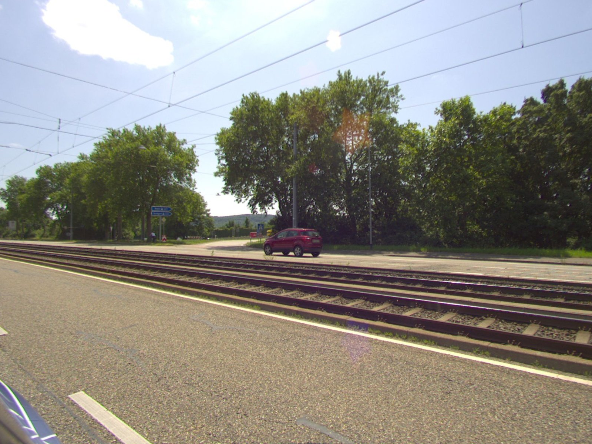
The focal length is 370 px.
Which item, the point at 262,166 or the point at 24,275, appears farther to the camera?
the point at 262,166

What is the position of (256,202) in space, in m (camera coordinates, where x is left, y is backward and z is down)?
(4.72, -44.65, -2.28)

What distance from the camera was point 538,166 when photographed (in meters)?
28.3

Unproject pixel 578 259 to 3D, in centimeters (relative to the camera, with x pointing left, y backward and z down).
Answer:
(-1471, -1864, 191)

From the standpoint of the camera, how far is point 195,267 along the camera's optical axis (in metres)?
15.5

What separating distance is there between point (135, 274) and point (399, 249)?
18225mm

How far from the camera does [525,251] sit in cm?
2133

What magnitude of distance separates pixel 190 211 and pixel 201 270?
1887 inches

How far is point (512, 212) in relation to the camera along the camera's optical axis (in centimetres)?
2495

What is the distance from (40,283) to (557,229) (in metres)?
26.5

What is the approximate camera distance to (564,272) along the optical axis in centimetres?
1329

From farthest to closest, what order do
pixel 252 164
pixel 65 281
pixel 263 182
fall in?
pixel 263 182
pixel 252 164
pixel 65 281

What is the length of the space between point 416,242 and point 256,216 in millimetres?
22535

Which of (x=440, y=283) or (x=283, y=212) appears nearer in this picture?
(x=440, y=283)

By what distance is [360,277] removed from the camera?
11.8m

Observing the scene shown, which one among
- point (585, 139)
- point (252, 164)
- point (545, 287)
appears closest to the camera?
point (545, 287)

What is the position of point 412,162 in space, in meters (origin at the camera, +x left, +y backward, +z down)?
(-9.07, -28.30, -4.48)

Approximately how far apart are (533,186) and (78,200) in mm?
78162

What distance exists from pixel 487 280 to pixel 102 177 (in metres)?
52.9

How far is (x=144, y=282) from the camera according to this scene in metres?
11.9

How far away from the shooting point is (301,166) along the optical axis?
32670 millimetres

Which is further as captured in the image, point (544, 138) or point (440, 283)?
point (544, 138)

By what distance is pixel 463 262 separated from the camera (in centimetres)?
1907
